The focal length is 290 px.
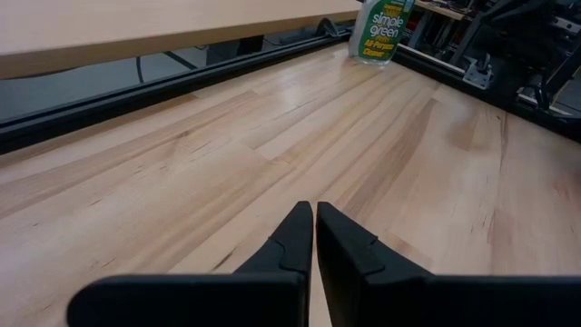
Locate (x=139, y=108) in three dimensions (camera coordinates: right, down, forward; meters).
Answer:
(-0.180, -0.068, 0.341)

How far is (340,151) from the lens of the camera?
37.1 cm

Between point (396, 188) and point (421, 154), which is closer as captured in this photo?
point (396, 188)

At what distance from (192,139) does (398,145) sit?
0.895 feet

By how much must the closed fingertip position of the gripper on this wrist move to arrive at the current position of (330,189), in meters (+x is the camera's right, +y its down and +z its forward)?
(0.030, 0.005, 0.204)

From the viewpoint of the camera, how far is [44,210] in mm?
224

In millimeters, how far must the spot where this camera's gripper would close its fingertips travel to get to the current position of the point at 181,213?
176

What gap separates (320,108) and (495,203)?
26.1 centimetres

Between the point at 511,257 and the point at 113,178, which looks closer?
the point at 113,178

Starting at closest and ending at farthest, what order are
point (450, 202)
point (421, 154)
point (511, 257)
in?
1. point (511, 257)
2. point (450, 202)
3. point (421, 154)

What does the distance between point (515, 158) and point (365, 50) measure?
0.347 metres

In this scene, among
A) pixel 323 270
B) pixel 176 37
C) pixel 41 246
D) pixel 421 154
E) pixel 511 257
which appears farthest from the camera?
pixel 176 37

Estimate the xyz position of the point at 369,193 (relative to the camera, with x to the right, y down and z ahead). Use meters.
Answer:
(0.084, 0.030, 0.322)

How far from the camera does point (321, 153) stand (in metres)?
0.358

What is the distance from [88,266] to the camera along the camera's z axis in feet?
0.657

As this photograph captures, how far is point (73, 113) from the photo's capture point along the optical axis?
29.0 cm

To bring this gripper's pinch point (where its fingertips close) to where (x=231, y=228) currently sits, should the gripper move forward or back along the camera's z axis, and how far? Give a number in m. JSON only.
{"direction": "forward", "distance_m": 0.140}

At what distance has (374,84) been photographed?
56.8 cm

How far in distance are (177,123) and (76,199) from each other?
13.5cm

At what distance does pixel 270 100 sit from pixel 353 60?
0.997 feet

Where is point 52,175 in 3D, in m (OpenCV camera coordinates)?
(-0.206, 0.008, 0.248)

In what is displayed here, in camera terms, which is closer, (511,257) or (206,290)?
(206,290)

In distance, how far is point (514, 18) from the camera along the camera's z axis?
45.7 centimetres

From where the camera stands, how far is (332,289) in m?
0.085

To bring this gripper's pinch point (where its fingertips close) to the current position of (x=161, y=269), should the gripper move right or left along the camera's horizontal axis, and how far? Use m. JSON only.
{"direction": "left", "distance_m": 0.105}

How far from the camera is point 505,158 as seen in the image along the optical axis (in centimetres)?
45.4

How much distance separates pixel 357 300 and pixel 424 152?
39.2 centimetres
